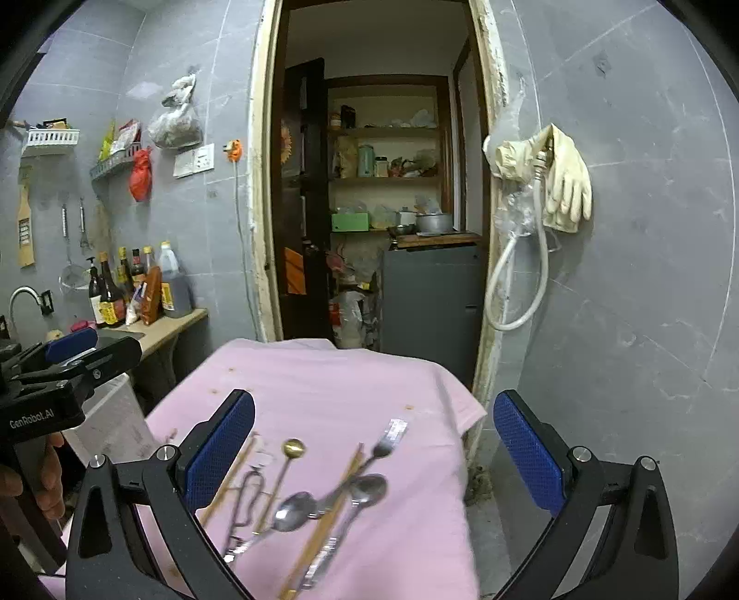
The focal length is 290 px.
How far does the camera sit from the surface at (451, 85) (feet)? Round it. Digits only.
5
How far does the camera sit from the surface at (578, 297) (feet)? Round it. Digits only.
2
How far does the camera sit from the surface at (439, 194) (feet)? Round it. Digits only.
6
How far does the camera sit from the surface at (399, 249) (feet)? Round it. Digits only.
4
